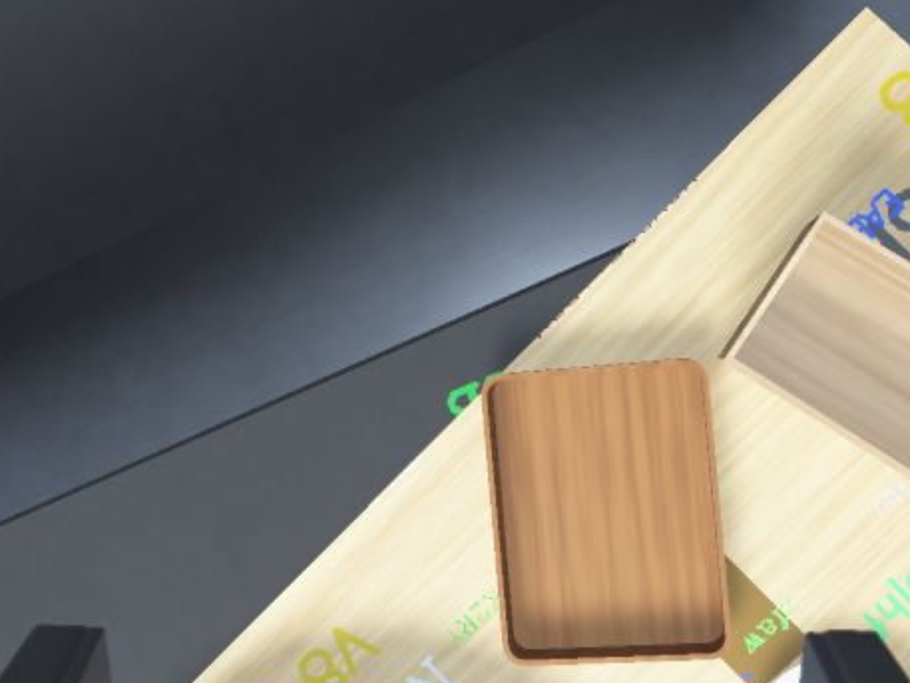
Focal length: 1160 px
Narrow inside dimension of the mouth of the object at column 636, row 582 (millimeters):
69 mm
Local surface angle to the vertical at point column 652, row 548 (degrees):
90°
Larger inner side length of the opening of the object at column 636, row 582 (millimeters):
92 mm
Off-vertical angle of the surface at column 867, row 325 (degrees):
90°
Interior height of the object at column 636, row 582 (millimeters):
14 mm
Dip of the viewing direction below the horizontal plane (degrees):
80°
